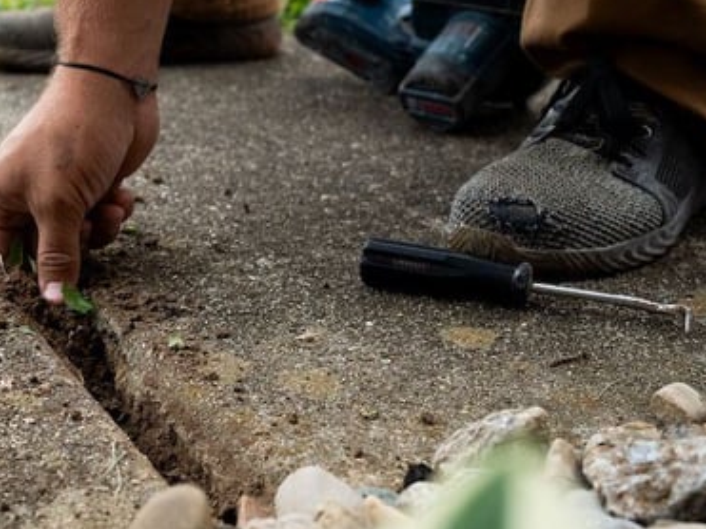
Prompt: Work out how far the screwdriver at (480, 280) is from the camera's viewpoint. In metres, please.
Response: 1.247 m.

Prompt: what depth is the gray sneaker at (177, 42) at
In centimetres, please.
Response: 180.7 cm.

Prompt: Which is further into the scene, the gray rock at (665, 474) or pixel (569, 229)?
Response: Pixel (569, 229).

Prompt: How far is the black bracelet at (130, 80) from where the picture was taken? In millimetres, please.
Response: 1225 mm.

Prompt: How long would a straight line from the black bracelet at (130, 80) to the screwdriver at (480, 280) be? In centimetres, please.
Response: 24.8 cm.

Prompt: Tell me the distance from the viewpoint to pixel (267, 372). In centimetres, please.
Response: 116.9 cm.

